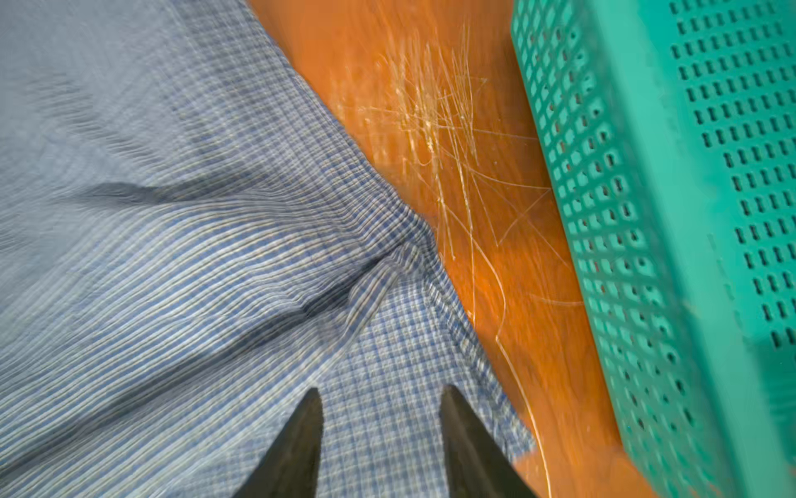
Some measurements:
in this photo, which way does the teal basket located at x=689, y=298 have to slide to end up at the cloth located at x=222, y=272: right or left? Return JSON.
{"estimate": "left"}

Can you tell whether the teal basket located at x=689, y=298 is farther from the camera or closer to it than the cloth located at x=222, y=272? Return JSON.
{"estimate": "closer"}

